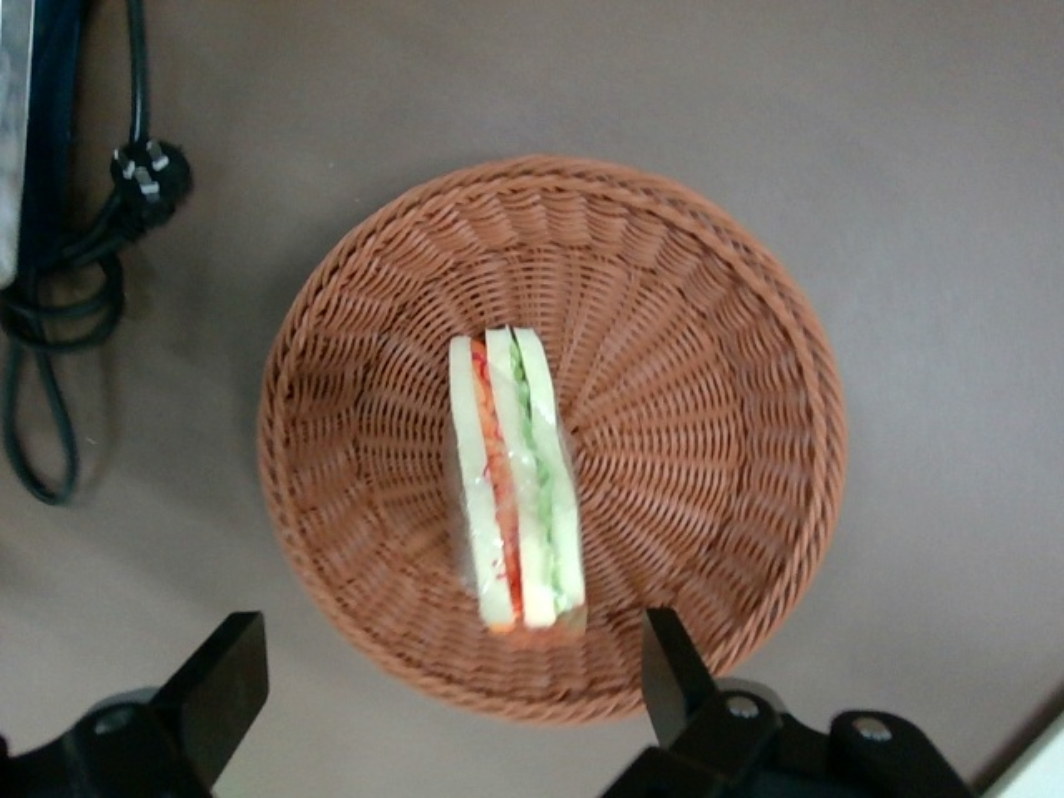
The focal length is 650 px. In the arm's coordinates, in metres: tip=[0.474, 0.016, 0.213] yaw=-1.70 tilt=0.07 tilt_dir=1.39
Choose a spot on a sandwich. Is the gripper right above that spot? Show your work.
Sandwich: pixel (519, 494)
Going straight down, the gripper lands at: (528, 480)
Error right in the picture ≈ -0.003 m
Error up in the picture ≈ -0.005 m
Picture right, in the arm's axes = (cos(yaw), sin(yaw)) = (cos(-1.70), sin(-1.70)) = (-0.129, -0.992)
Picture up, in the arm's axes = (-sin(yaw), cos(yaw)) = (0.992, -0.129)
Move = error right × picture right + error up × picture up = -0.003 × (-0.129, -0.992) + (-0.005) × (0.992, -0.129) = (-0.005, 0.004) m
New position = tip + move = (0.474, 0.016) + (-0.005, 0.004) = (0.469, 0.020) m
Distance to move = √((-0.005)² + 0.004²) = 0.006 m
Lined up (within 0.02 m)? 0.006 < 0.02, so yes
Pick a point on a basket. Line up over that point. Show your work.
Basket: pixel (700, 398)
Going straight down, the gripper lands at: (528, 480)
Error right in the picture ≈ 0.087 m
Error up in the picture ≈ 0.025 m
Picture right, in the arm's axes = (cos(yaw), sin(yaw)) = (cos(-1.70), sin(-1.70)) = (-0.129, -0.992)
Picture up, in the arm's axes = (-sin(yaw), cos(yaw)) = (0.992, -0.129)
Move = error right × picture right + error up × picture up = 0.087 × (-0.129, -0.992) + 0.025 × (0.992, -0.129) = (0.014, -0.090) m
New position = tip + move = (0.474, 0.016) + (0.014, -0.090) = (0.488, -0.074) m
Distance to move = √(0.014² + (-0.090)²) = 0.091 m
Already lined up (within 0.02 m)? 0.091 ≥ 0.02, so no
